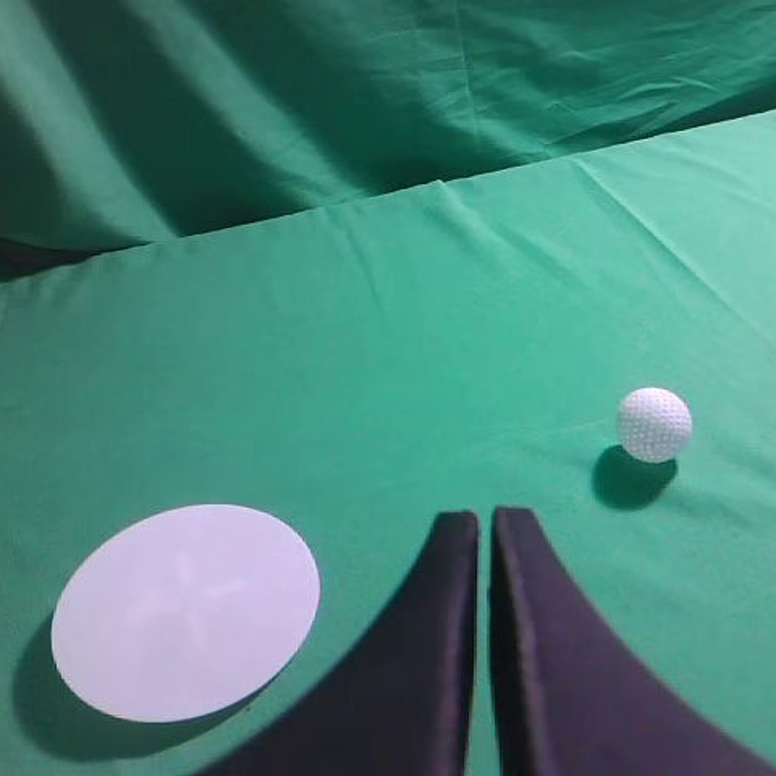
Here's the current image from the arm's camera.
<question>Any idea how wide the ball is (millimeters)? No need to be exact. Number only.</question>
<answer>38</answer>
